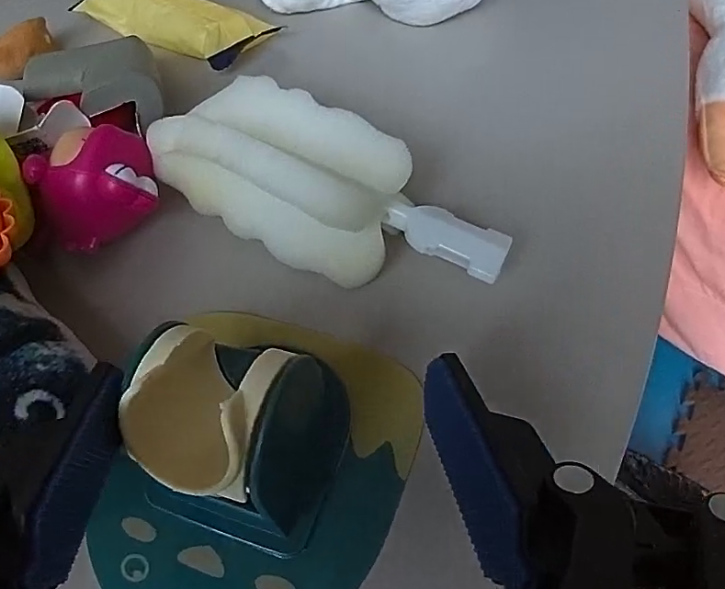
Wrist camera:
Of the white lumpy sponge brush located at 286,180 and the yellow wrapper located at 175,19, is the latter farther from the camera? Yes
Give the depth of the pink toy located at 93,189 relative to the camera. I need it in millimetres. Around 157 millimetres
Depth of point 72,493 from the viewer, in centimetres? Around 7.9 centimetres
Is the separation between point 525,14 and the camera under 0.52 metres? Yes
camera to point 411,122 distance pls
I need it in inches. Around 8.6 inches
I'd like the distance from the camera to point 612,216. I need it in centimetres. Around 18.7 centimetres
